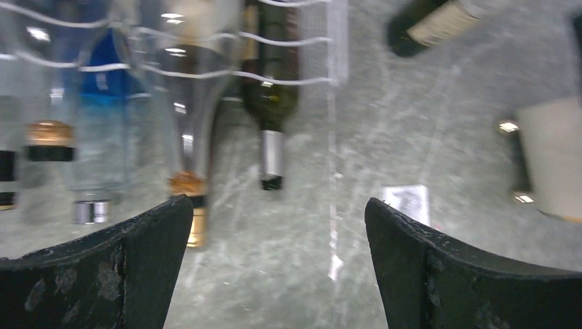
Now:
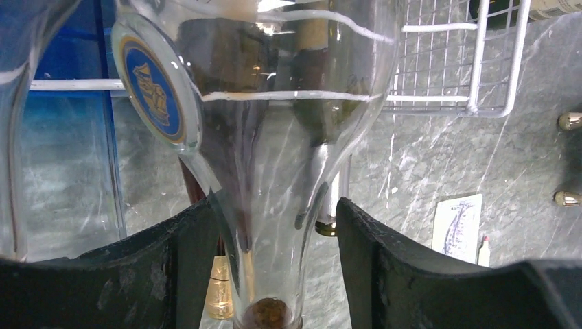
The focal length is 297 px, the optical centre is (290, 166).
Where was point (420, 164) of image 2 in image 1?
[360, 156]
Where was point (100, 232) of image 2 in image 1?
[116, 183]
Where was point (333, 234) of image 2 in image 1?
[271, 189]
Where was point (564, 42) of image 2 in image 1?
[484, 67]
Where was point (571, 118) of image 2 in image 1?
[503, 124]
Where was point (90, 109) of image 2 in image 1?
[119, 105]
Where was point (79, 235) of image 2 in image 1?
[103, 184]
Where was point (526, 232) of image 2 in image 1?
[484, 228]
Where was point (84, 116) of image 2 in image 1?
[115, 110]
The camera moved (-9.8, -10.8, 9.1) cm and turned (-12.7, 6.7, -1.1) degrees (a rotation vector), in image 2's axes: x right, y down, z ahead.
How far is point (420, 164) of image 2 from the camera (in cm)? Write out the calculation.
Same point in image 1: (360, 156)
Lens distortion: small
With the camera's turn undone = (360, 156) rotated by (12.7, -6.7, 1.1) degrees = (326, 90)
Parallax in x = 326 - 420 = -94 px
Pixels from centre = 326 - 290 = 36 px
Depth = (focal length * move right - pixels from centre * move ahead) / parallax = (297 * (-9.8) - 36 * 9.1) / (-94) = (-2910.6 - 327.6) / (-94) = -3238.2 / (-94) = 34.4 cm
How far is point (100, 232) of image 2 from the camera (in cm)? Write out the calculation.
Same point in image 1: (116, 183)
Lens distortion: small
With the camera's turn undone = (116, 183) rotated by (12.7, -6.7, 1.1) degrees = (63, 111)
Parallax in y = 111 - 232 = -121 px
Pixels from centre = 111 - 166 = -55 px
Depth = (focal length * move down - pixels from centre * move ahead) / parallax = (297 * (-10.8) - (-55) * 9.1) / (-121) = (-3207.6 - (-500.5)) / (-121) = -2707.1 / (-121) = 22.4 cm
